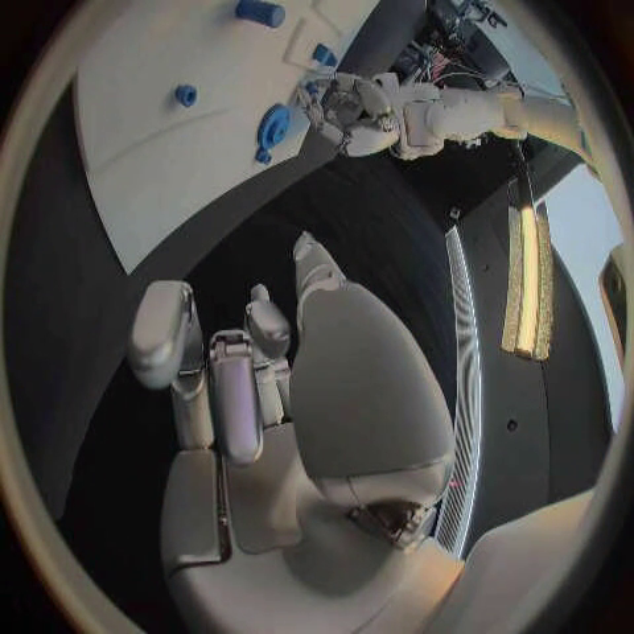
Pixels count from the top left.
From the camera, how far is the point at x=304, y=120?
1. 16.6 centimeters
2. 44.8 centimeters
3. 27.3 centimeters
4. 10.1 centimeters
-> 3
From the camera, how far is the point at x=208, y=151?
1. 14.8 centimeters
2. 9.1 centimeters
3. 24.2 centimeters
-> 1
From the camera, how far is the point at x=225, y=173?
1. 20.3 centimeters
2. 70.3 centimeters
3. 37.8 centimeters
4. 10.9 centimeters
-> 1
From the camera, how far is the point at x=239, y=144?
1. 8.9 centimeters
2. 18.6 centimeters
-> 2
